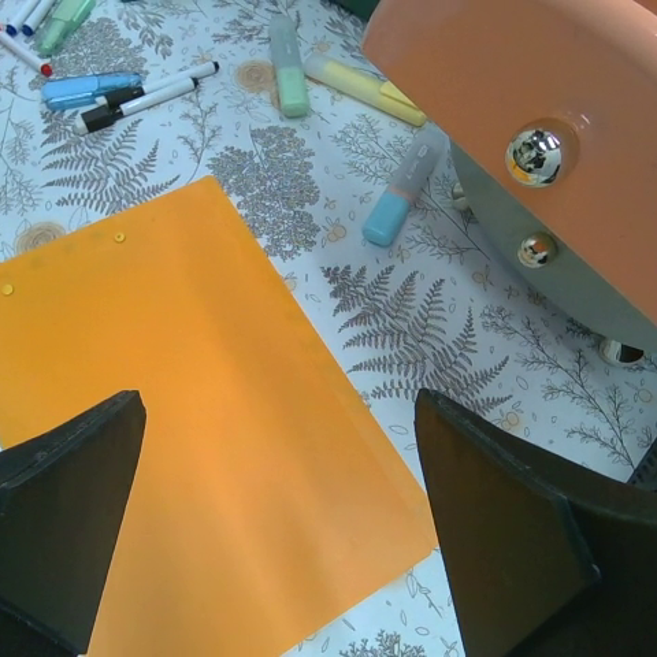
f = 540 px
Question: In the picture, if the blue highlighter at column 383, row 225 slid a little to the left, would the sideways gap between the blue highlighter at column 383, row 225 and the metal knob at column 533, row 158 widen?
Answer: Yes.

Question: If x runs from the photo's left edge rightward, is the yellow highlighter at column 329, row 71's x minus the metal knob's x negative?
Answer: Yes.

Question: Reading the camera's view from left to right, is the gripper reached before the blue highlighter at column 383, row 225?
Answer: Yes.

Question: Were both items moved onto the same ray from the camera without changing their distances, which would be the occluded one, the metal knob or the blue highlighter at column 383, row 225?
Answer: The blue highlighter.

